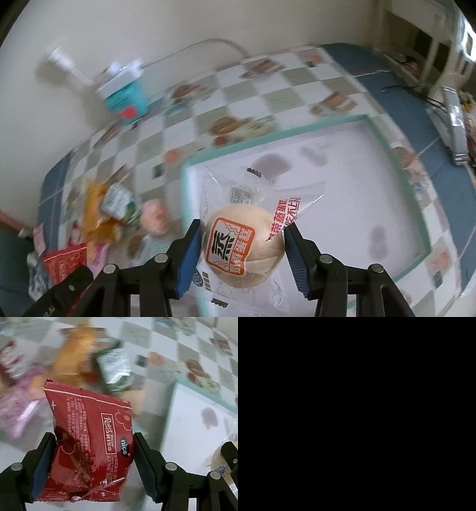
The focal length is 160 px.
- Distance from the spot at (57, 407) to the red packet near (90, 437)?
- ~1.0 inches
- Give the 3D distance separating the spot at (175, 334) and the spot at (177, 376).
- That's roughly 4.7 inches.
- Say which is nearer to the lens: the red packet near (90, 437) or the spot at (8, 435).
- The red packet near (90, 437) is closest.
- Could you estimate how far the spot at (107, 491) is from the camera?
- I'd say 3.9 inches.
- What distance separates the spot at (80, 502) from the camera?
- 8.1 inches, roughly.
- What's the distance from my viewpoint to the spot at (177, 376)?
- Approximately 11.9 inches.
